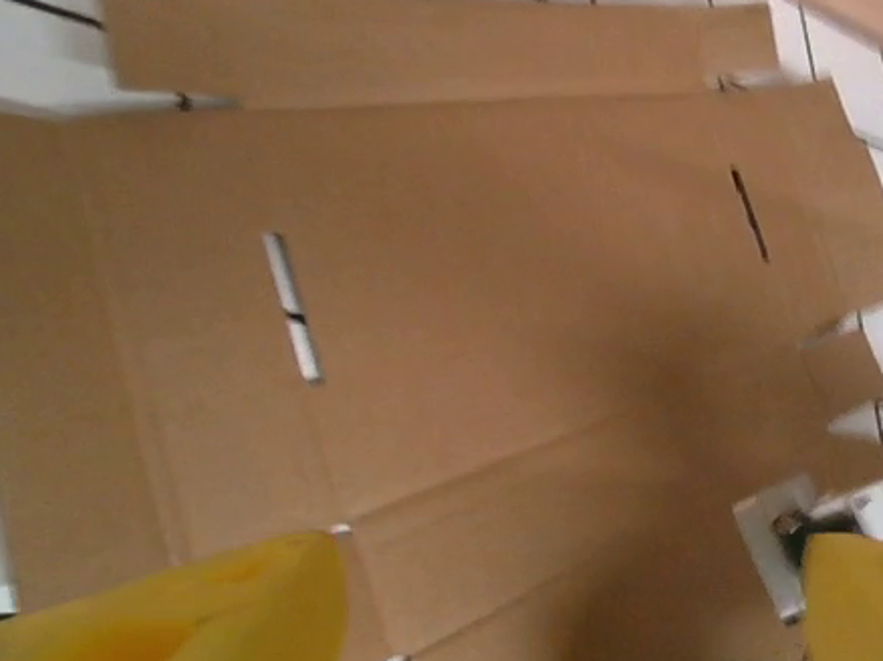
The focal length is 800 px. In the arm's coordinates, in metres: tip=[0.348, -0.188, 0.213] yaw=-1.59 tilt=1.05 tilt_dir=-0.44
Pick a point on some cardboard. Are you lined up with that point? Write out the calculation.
Cardboard: at (279, 45)
Spot straight below the gripper: (183, 624)
Error right in the image ~ -0.007 m, after correcting for the viewing angle (in raw pixels, the point is right of the landing spot)
Error up in the image ~ 0.220 m
Image right, in the arm's axes = (cos(yaw), sin(yaw)) = (cos(-1.59), sin(-1.59)) = (-0.019, -1.000)
Image up, in the arm's axes = (-sin(yaw), cos(yaw)) = (1.000, -0.019)
Move = error right * image right + error up * image up = -0.007 * (-0.019, -1.000) + 0.220 * (1.000, -0.019) = (0.220, 0.003) m
New position = tip + move = (0.348, -0.188) + (0.220, 0.003) = (0.568, -0.185) m
Length of the move = sqrt(0.220**2 + 0.003**2) = 0.220 m
Lined up (within 0.02 m)? 0.220 >= 0.02, so no
